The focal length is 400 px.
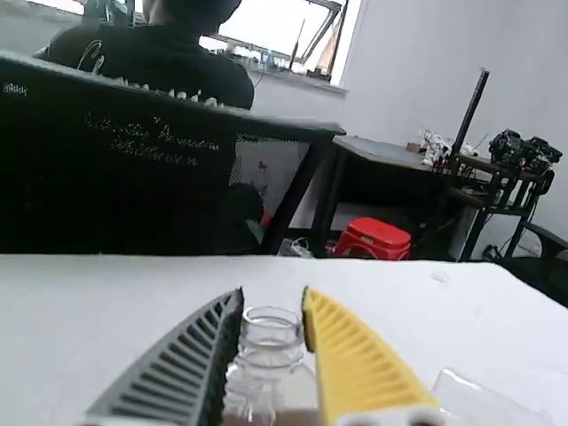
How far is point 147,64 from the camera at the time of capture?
2.190ft

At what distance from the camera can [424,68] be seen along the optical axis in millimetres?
2185

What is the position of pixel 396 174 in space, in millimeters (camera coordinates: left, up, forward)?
(-617, 215, 2220)

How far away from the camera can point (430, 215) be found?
2140 mm

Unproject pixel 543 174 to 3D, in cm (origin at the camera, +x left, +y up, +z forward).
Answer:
(-109.9, 16.5, 170.9)

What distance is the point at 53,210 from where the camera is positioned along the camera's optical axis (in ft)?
1.771

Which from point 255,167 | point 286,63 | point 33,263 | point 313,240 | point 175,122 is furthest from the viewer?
point 313,240

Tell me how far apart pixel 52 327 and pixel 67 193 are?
24.5 cm

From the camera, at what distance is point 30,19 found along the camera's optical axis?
4.892 feet

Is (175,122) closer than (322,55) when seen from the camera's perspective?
Yes

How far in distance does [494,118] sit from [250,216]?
2278 mm

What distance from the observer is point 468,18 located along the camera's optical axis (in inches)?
84.52

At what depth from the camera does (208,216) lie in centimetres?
60.7

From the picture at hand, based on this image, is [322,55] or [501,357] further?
[322,55]

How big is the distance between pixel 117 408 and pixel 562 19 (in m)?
3.006

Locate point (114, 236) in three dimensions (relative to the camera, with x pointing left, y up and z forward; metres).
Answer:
(0.243, -0.033, 0.576)

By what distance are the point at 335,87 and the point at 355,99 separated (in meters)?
0.147

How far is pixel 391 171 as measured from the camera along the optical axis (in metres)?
2.205

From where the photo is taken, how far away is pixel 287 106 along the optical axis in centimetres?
201.3

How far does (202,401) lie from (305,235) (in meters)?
2.305

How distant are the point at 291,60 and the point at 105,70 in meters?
1.462

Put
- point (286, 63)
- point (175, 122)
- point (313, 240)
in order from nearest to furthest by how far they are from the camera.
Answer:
point (175, 122) < point (286, 63) < point (313, 240)
